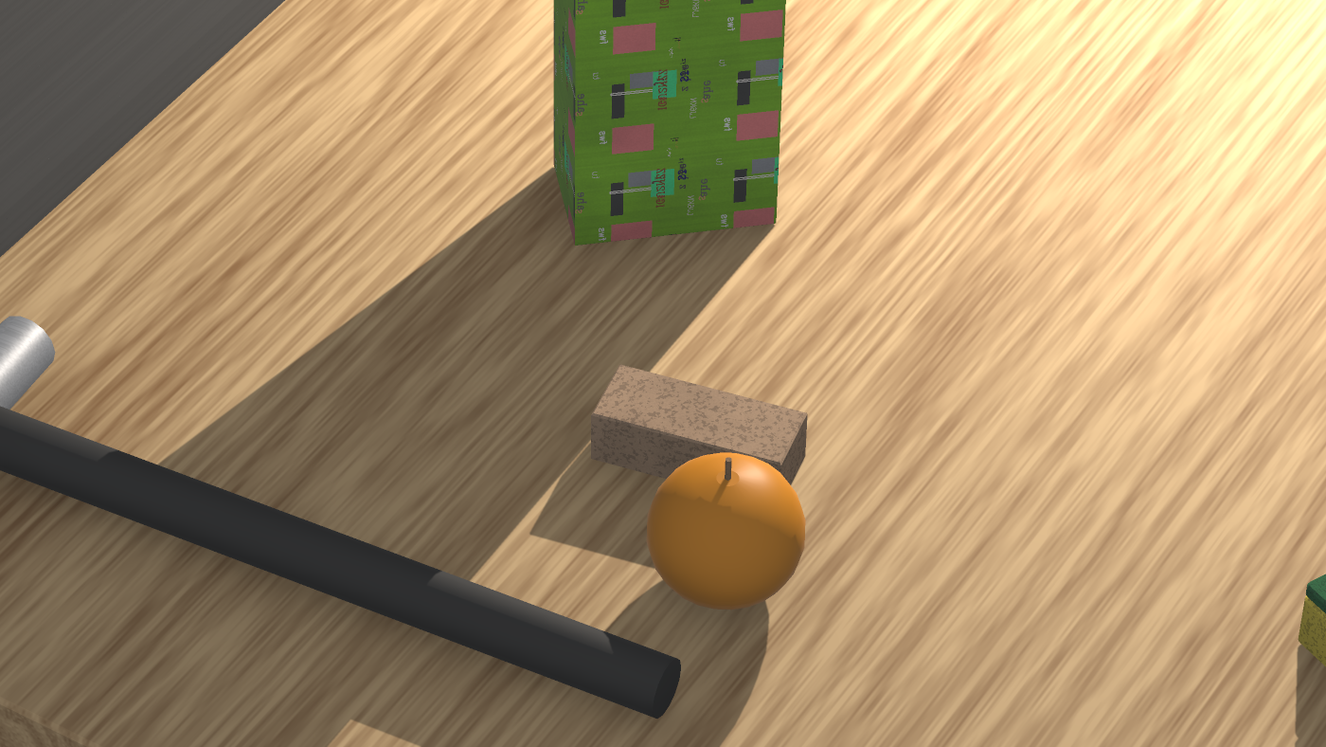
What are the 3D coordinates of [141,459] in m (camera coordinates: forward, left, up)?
(1.741, 0.211, -0.035)

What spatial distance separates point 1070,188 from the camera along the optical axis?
1.911 meters

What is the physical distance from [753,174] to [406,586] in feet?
0.927

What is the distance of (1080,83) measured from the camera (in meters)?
1.965

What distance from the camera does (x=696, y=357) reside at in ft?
5.987

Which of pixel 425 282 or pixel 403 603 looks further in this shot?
pixel 425 282

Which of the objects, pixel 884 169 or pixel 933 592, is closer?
pixel 933 592

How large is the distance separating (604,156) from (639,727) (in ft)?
0.951

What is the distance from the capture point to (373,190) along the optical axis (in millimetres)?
1902

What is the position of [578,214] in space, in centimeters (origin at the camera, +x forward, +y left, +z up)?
(186.4, 3.7, 6.9)

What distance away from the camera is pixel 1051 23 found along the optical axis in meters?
1.998

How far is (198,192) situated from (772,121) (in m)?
0.258

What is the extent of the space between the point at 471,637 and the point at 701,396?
6.16 inches

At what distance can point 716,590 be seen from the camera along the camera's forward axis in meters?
1.685

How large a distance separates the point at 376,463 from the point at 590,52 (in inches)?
7.66

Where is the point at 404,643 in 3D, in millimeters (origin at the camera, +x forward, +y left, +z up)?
(1700, 102, -106)

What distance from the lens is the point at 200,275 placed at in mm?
1859

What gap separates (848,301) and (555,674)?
0.263 meters

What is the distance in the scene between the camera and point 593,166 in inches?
72.73

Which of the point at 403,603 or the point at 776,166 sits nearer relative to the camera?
the point at 403,603

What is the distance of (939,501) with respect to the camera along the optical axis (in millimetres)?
1763
